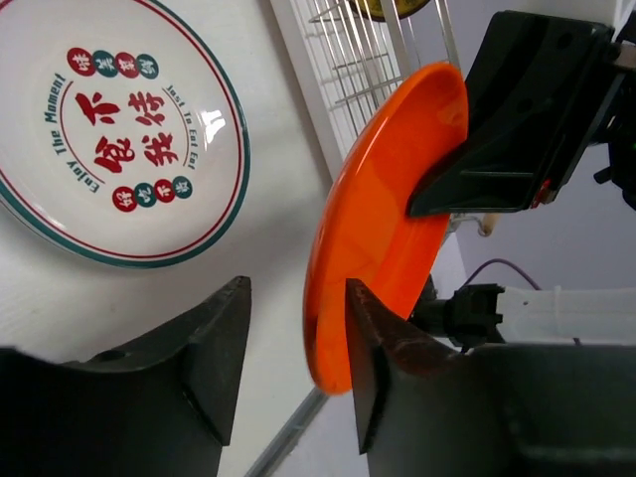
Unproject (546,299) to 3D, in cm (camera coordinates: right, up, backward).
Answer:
(31.3, -7.6, -51.4)

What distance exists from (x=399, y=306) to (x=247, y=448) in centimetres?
23.3

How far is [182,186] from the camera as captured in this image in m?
0.312

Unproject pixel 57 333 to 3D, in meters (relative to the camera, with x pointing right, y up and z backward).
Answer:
(-0.164, -0.059, -0.250)

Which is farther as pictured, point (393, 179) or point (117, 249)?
point (117, 249)

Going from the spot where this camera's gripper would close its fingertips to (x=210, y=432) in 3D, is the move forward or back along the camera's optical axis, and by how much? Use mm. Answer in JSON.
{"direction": "back", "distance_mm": 54}

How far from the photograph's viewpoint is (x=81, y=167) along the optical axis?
253mm

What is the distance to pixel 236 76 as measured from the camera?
39.1 centimetres

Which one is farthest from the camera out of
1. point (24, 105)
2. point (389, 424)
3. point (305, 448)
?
point (305, 448)

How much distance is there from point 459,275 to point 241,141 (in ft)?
2.202

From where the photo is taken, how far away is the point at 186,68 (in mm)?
318

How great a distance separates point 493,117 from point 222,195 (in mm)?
216

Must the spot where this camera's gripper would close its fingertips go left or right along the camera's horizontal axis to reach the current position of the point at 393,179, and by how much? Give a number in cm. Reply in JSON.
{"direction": "right", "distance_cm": 4.5}

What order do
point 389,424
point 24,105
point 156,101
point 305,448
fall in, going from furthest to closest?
point 305,448 → point 156,101 → point 24,105 → point 389,424

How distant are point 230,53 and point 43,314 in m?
0.287

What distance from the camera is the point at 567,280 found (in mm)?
784

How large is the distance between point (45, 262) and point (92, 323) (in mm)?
51

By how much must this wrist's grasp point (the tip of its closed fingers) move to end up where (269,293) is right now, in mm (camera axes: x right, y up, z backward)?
(-37, -36, -254)

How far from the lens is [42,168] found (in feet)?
0.764

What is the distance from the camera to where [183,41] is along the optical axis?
310 mm

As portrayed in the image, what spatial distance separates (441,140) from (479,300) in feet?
1.420

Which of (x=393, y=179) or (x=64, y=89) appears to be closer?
(x=393, y=179)

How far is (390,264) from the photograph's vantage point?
0.739 feet

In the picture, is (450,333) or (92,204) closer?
(92,204)

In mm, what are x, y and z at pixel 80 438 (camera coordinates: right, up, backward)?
(-29, -25, -49)

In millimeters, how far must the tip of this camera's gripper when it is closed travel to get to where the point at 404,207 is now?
94

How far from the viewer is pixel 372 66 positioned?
60.6 centimetres
